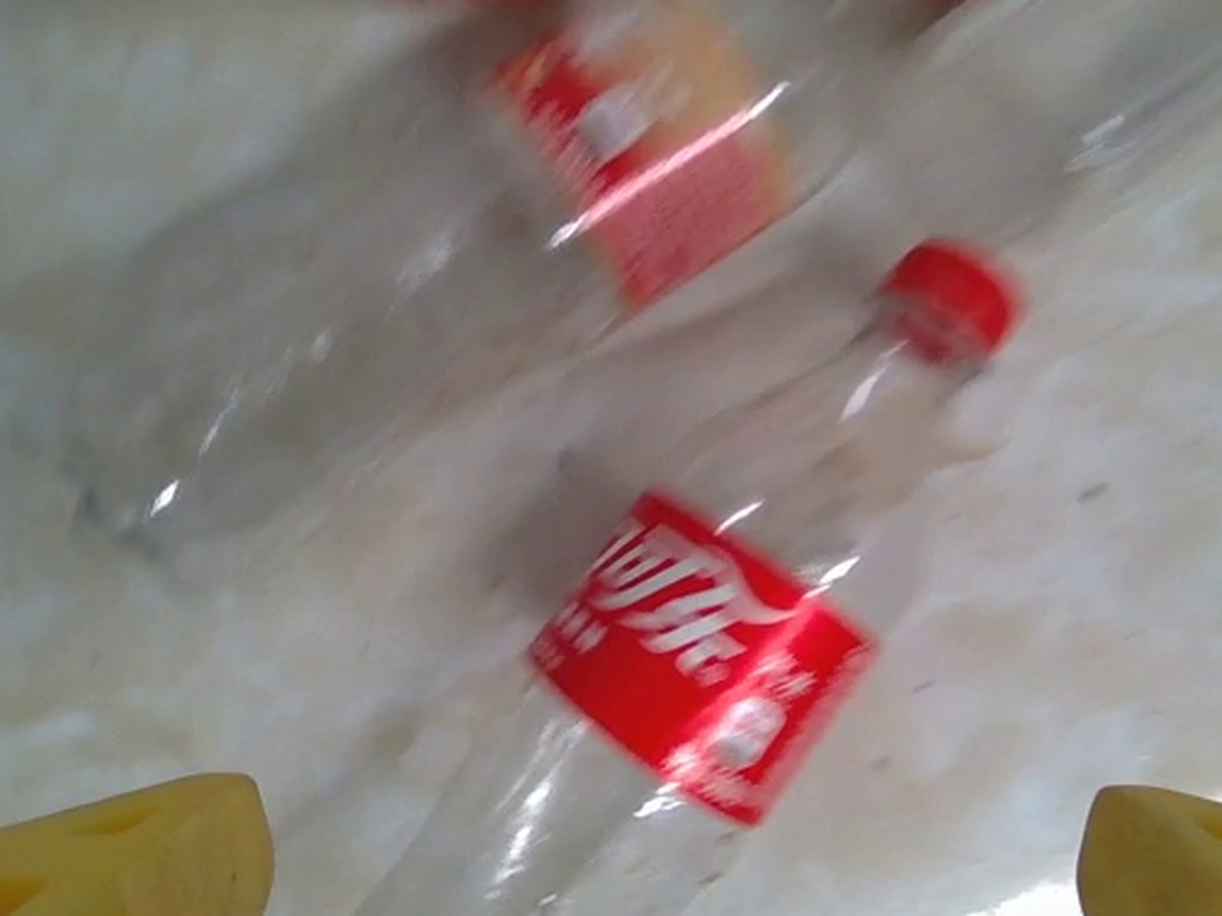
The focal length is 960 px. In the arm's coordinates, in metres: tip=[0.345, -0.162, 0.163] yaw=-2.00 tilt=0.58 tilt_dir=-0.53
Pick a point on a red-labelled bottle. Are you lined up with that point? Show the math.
Red-labelled bottle: at (710, 657)
Spot straight below the gripper: (644, 716)
Error right in the image ≈ 0.012 m
Error up in the image ≈ 0.011 m
Image right, in the arm's axes = (cos(yaw), sin(yaw)) = (cos(-2.00), sin(-2.00)) = (-0.416, -0.909)
Image up, in the arm's axes = (-sin(yaw), cos(yaw)) = (0.909, -0.416)
Move = error right × image right + error up × image up = 0.012 × (-0.416, -0.909) + 0.011 × (0.909, -0.416) = (0.005, -0.015) m
Goal = tip + move = (0.345, -0.162) + (0.005, -0.015) = (0.350, -0.177) m
Length of the move = √(0.005² + (-0.015)²) = 0.016 m
Lined up (within 0.02 m)? 0.016 < 0.02, so yes
